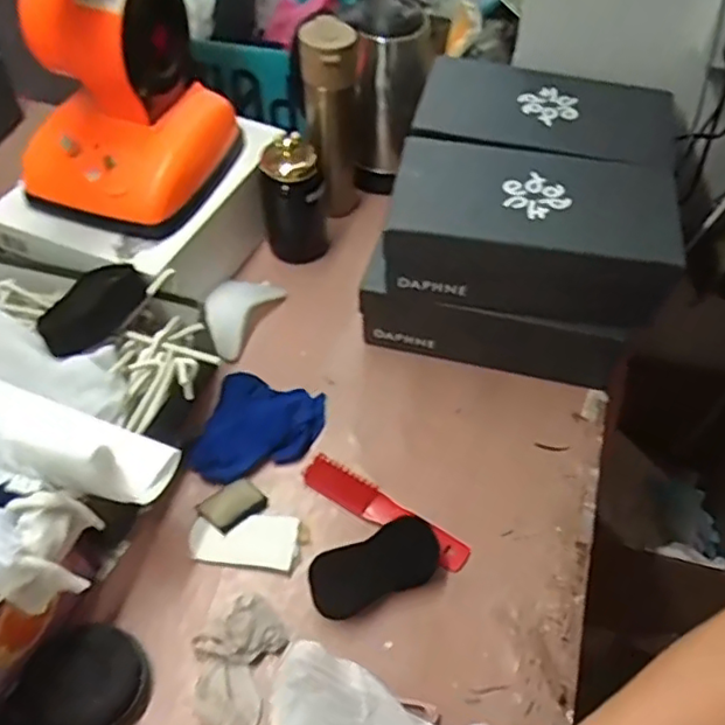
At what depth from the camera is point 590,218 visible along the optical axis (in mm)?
704

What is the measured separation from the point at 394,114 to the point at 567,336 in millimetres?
418

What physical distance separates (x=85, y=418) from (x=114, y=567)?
151 mm

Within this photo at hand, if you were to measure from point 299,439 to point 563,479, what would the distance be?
0.949 ft

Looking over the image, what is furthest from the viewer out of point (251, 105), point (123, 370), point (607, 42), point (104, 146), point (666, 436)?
point (666, 436)

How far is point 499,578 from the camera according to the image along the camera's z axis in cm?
64.9

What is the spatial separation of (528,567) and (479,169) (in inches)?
16.46

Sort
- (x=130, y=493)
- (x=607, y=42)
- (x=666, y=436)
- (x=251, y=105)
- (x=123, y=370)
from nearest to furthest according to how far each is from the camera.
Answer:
1. (x=130, y=493)
2. (x=123, y=370)
3. (x=607, y=42)
4. (x=251, y=105)
5. (x=666, y=436)

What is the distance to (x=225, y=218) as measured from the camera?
86.5cm

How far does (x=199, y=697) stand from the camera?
0.58m

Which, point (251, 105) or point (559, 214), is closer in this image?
point (559, 214)

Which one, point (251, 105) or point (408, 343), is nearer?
point (408, 343)

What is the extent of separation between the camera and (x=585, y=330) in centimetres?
73.7

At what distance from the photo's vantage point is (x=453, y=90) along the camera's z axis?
787 mm

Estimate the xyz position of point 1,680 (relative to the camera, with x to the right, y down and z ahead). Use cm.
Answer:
(-28.0, 24.9, 53.8)

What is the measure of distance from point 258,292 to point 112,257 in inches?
6.97

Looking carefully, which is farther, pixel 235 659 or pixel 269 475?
pixel 269 475

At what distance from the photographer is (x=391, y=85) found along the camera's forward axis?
94.0 centimetres

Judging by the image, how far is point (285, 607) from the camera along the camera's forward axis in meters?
0.64

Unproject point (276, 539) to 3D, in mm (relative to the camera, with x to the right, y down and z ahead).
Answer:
(-84, 177, 675)

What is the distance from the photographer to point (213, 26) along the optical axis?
1.12m

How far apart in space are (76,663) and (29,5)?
62.6cm

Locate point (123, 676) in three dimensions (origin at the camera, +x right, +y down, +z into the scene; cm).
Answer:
(-20.3, 26.9, 58.1)
